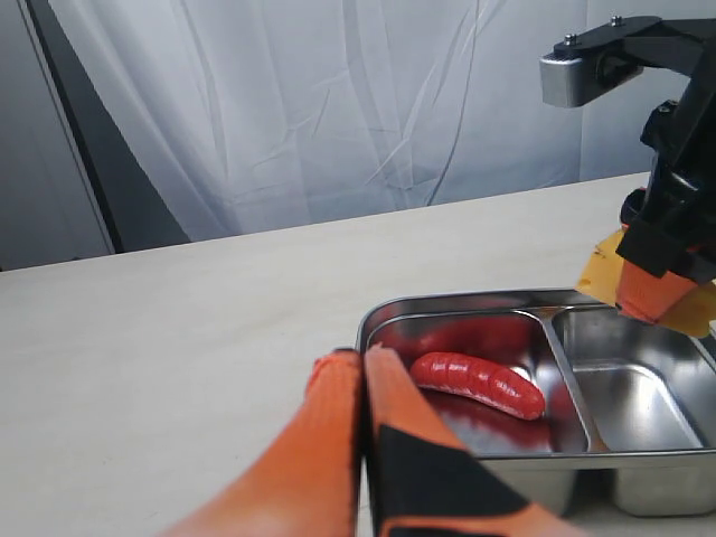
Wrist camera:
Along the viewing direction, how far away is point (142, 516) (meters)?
0.343 m
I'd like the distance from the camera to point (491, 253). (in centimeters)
58.8 cm
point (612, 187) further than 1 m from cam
no
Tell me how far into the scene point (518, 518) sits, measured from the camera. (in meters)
0.061 m
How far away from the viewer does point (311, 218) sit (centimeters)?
80.2 cm
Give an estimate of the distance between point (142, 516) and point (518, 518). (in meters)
0.348 m
